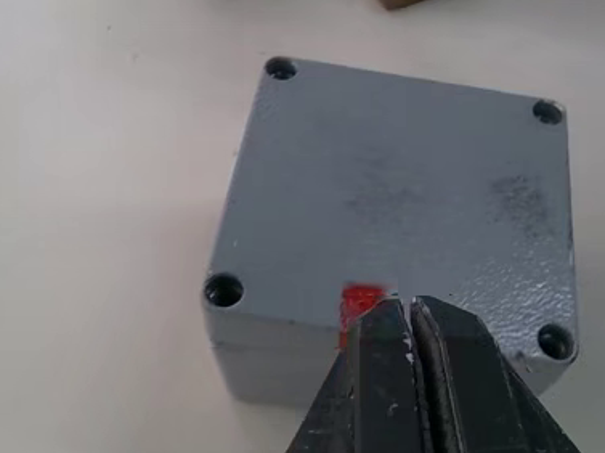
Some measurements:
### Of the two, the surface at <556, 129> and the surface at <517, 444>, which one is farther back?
the surface at <556, 129>

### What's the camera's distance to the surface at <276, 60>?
15.1 centimeters

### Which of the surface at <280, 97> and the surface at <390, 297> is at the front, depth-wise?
the surface at <390, 297>

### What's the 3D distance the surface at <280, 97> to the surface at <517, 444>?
10.3 centimeters

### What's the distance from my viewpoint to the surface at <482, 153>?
13.9 centimeters

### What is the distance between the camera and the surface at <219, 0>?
24.3 centimeters

